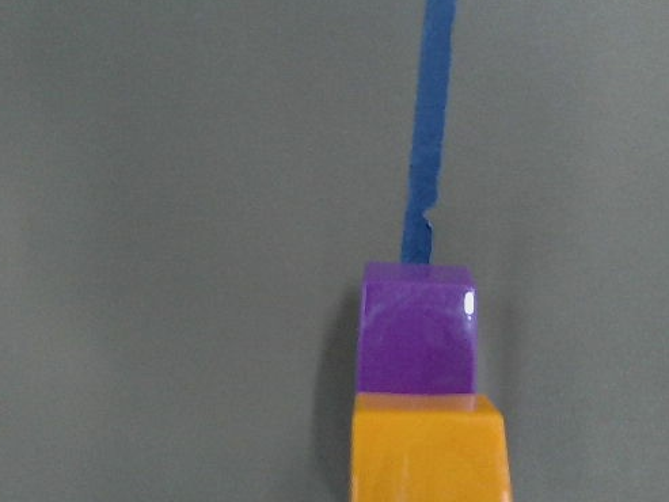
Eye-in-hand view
Find the depth of the orange trapezoid at 430,474. In cm, please. Tell me briefly. About 12.5 centimeters.
Does point 547,140 or point 395,410 sit farther from the camera? Tell me briefly. Point 547,140.
how far apart the orange trapezoid at 430,474 and point 335,84
In cm, please. Tell me briefly. 12.4 centimeters or so.
From point 244,243, how far is point 386,219, in cm? Tell me briefly. About 4.7 centimeters.
